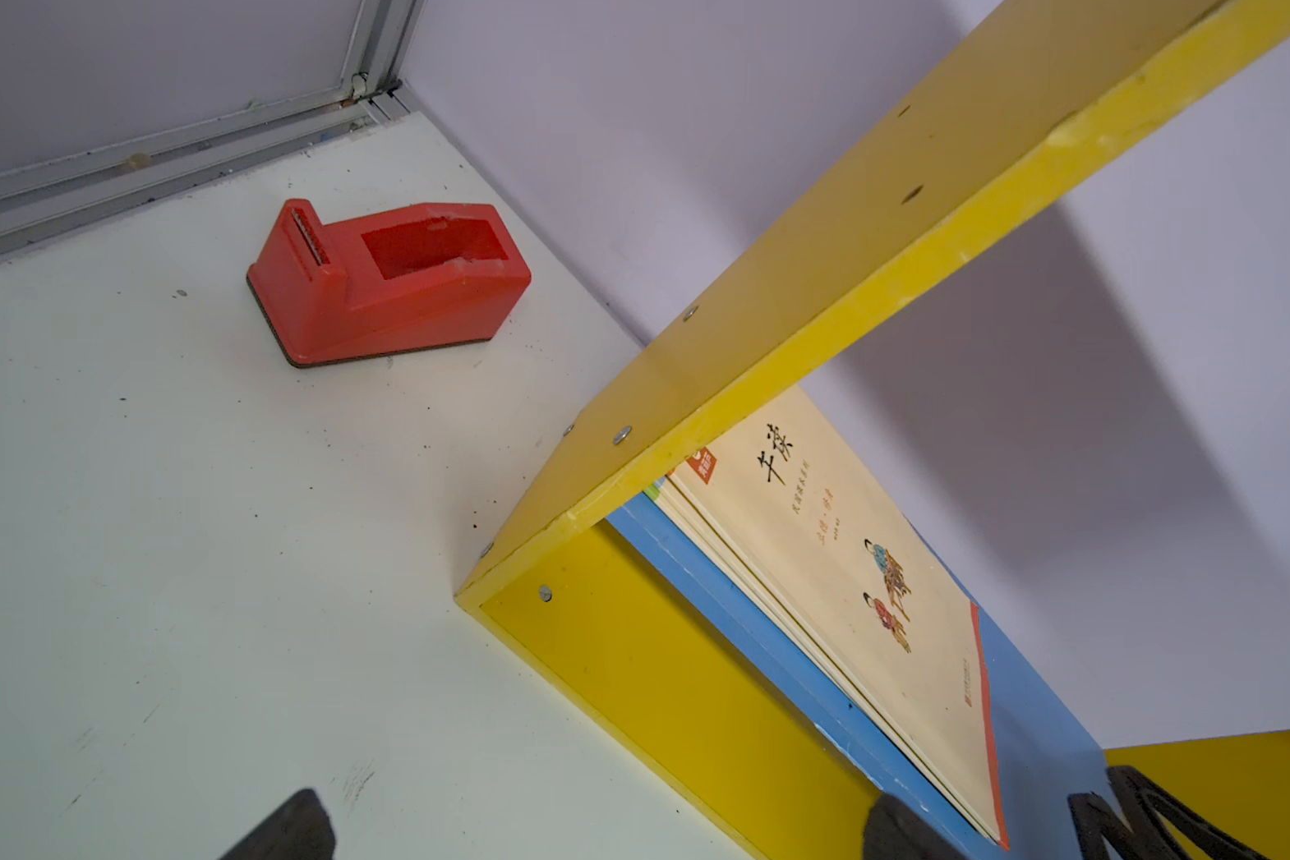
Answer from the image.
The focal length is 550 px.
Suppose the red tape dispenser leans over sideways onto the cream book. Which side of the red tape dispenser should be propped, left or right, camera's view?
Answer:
right
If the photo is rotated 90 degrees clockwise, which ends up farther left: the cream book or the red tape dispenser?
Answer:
the cream book
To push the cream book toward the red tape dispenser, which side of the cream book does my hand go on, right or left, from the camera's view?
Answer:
right
